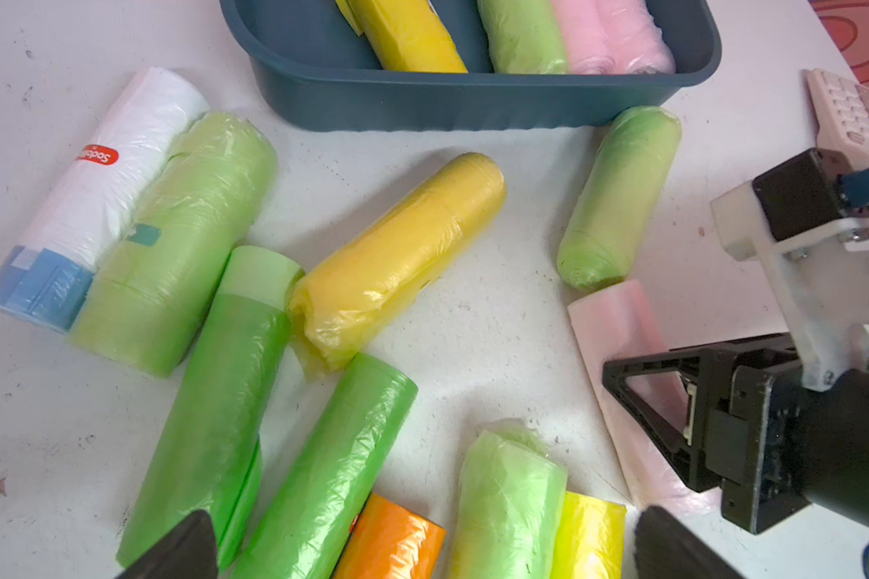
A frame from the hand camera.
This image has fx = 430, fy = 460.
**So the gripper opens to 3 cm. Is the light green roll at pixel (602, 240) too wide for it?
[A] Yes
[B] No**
A

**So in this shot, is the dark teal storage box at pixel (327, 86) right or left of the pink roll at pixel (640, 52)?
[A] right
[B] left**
B

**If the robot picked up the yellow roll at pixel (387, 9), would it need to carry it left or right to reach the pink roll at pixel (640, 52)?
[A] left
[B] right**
B

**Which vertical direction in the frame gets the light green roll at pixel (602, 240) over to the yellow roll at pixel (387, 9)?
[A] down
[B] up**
B

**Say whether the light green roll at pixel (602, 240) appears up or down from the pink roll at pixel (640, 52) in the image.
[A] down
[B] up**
A

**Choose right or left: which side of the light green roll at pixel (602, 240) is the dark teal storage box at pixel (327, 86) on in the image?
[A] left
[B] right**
A

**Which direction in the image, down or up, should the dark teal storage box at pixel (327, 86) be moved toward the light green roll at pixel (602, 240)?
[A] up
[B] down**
B

